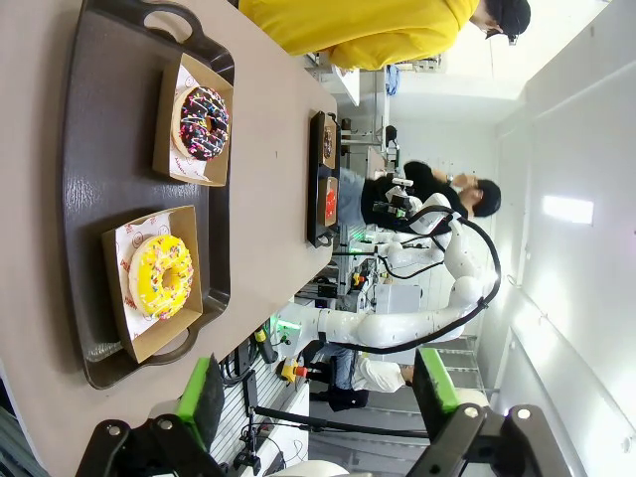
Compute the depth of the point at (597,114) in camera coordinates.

Around 2.14 m.

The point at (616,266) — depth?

Around 1.95 m.

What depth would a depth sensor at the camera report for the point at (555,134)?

Around 2.98 m.

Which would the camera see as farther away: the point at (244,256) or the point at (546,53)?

The point at (546,53).

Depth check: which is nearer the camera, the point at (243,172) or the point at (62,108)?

The point at (62,108).

